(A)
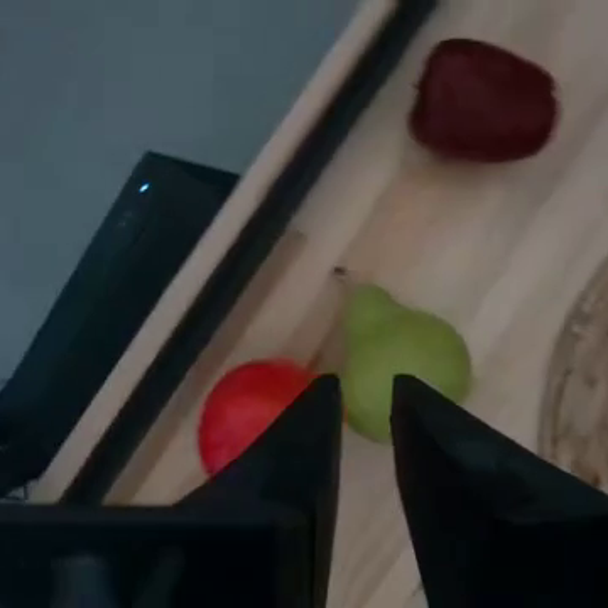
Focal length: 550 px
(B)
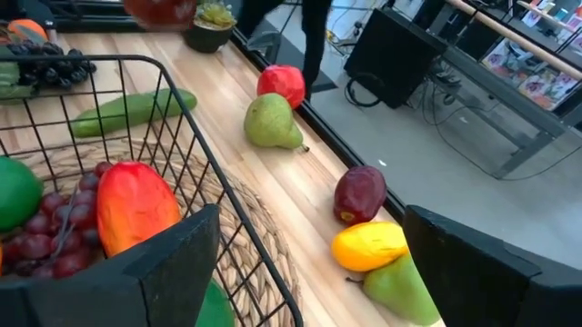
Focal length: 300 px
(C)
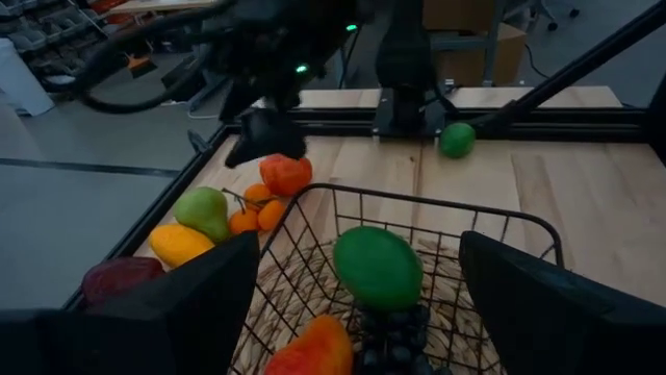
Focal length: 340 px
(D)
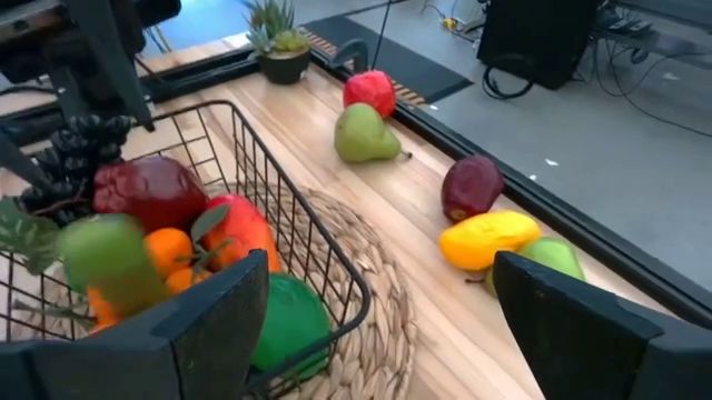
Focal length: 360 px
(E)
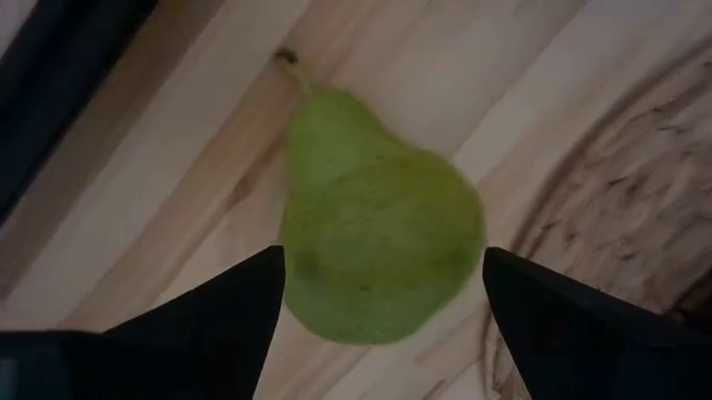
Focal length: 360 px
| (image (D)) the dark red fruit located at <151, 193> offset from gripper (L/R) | left by 7 inches |
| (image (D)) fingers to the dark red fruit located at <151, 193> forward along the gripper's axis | 7 inches |
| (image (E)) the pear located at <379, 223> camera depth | 4 inches |
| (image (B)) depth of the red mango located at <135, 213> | 9 inches |
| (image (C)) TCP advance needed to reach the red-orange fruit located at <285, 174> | 15 inches |
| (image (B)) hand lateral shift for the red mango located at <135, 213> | left by 5 inches |
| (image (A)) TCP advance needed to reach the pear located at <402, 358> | 6 inches |
